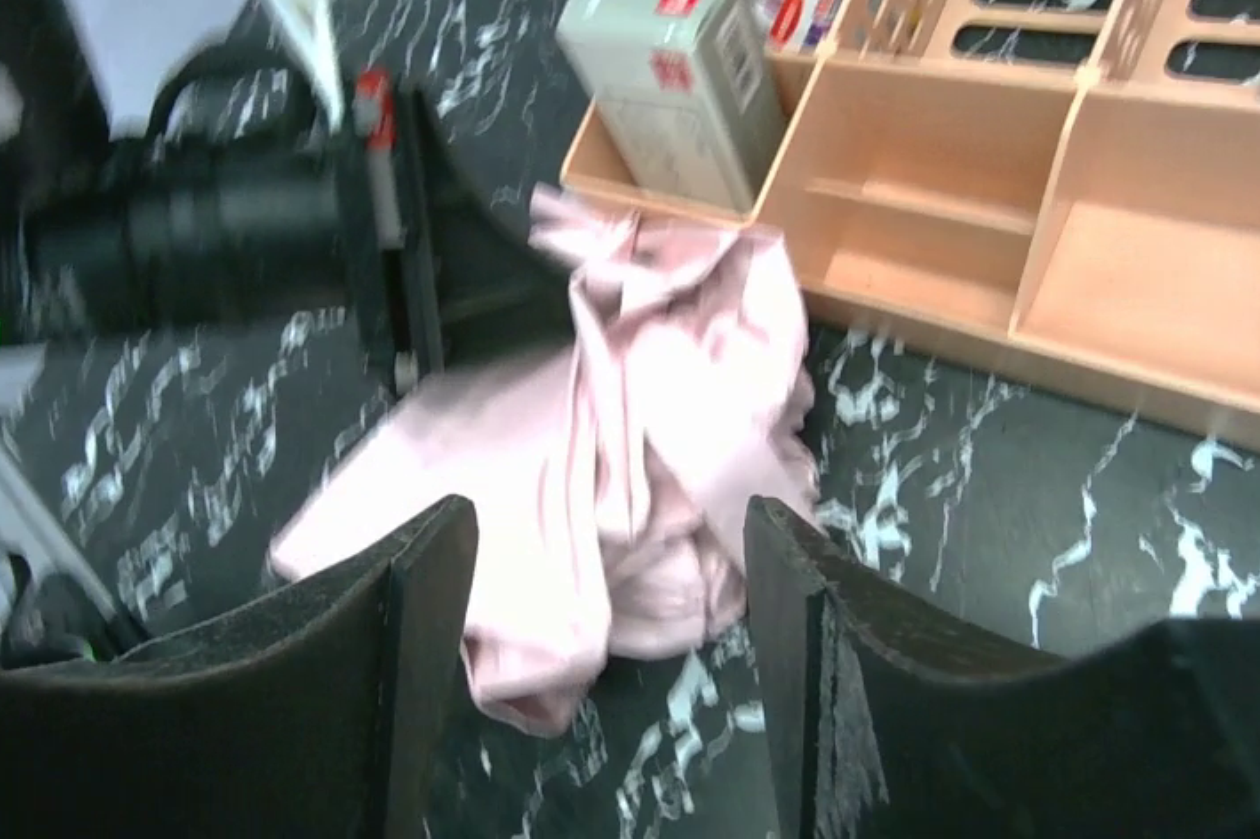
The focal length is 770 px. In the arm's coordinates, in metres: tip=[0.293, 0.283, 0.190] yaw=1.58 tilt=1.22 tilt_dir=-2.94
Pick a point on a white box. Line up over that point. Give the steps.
White box: pixel (676, 75)
Where the gripper would land: (826, 585)
Error right in the image: about -0.005 m
Error up in the image: about 0.146 m
Image right, in the arm's axes = (cos(yaw), sin(yaw)) = (cos(1.58), sin(1.58)) = (-0.009, 1.000)
Image up, in the arm's axes = (-sin(yaw), cos(yaw)) = (-1.000, -0.009)
Move = error right * image right + error up * image up = -0.005 * (-0.009, 1.000) + 0.146 * (-1.000, -0.009) = (-0.146, -0.006) m
Goal = tip + move = (0.293, 0.283) + (-0.146, -0.006) = (0.147, 0.277) m
Distance to move = sqrt((-0.146)^2 + (-0.006)^2) = 0.146 m
Lined up to begin with (within 0.02 m)? 0.146 >= 0.02, so no
